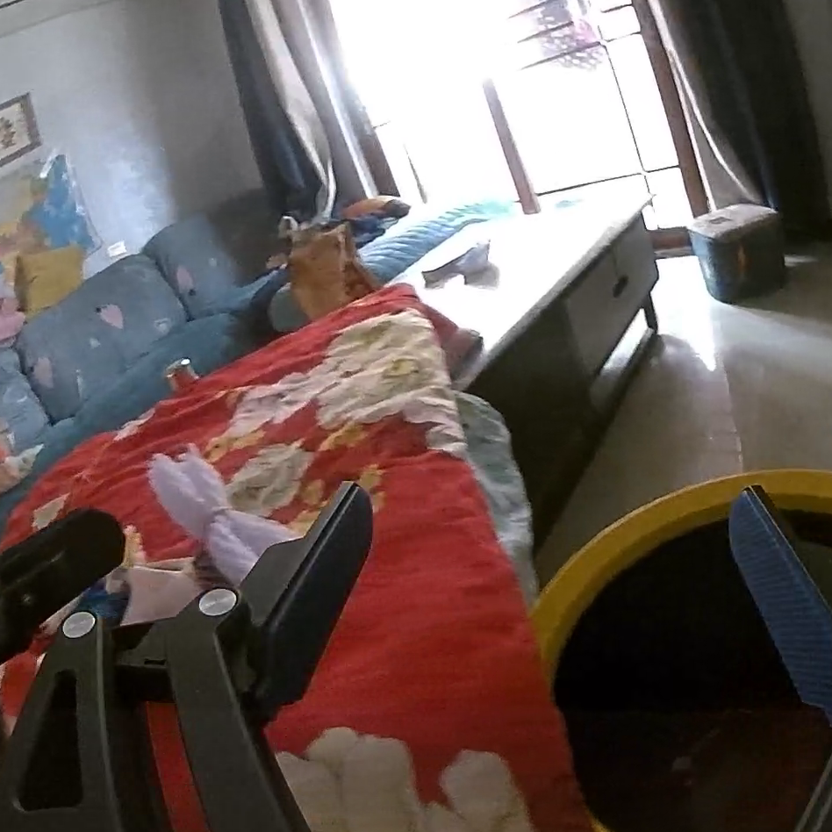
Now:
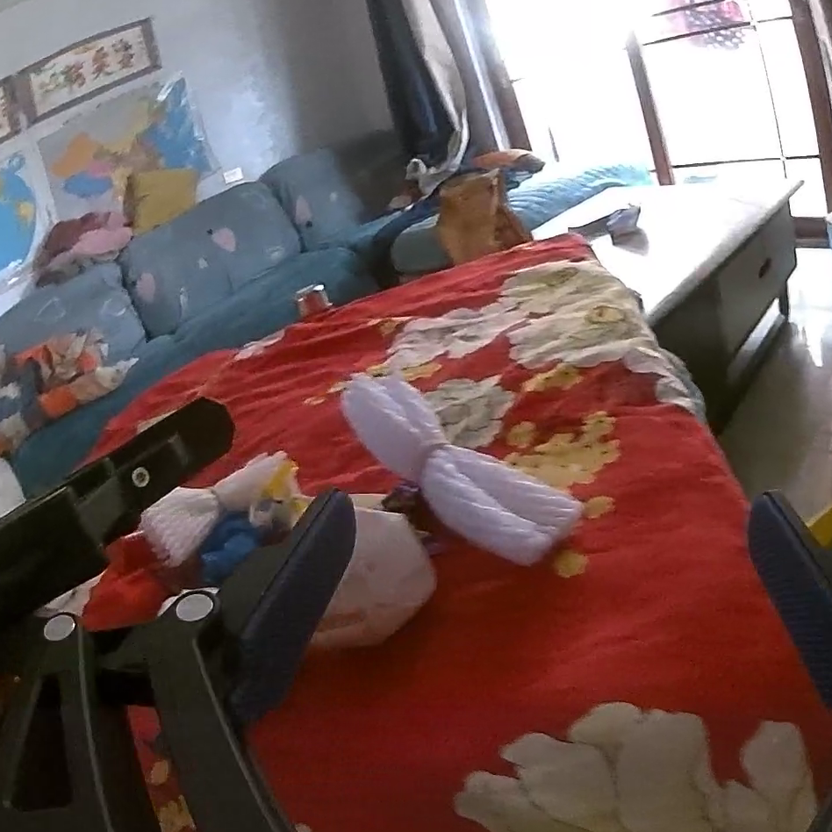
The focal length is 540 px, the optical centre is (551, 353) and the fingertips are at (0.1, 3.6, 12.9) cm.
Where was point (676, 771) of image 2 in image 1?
[386, 789]
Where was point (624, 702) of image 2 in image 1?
[346, 727]
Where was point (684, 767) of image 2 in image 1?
[393, 786]
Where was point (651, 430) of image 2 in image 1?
[414, 478]
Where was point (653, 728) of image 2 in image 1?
[367, 750]
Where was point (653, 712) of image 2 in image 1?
[367, 736]
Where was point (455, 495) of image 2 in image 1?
[228, 554]
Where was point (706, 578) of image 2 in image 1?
[431, 617]
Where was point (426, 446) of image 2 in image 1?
[210, 513]
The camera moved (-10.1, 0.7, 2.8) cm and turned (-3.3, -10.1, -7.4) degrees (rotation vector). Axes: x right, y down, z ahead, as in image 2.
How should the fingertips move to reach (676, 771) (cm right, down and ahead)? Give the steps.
Same point in image 1: (386, 789)
Lens distortion: too large to triangulate
Estimated depth ≈ 14.3 cm
Right of the camera ≈ 4.4 cm
Down from the camera ≈ 14.6 cm
From the fingertips = (right, down, depth) - fingertips = (4.4, 14.6, 14.3) - (0.1, 3.6, 12.9) = (4.3, 11.0, 1.4) cm
Between the fingers? no
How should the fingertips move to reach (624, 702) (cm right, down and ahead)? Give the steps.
Same point in image 1: (346, 727)
Lens distortion: too large to triangulate
Estimated depth ≈ 17.2 cm
Right of the camera ≈ 2.8 cm
Down from the camera ≈ 13.2 cm
From the fingertips = (right, down, depth) - fingertips = (2.8, 13.2, 17.2) - (0.1, 3.6, 12.9) = (2.7, 9.6, 4.3) cm
Between the fingers? no
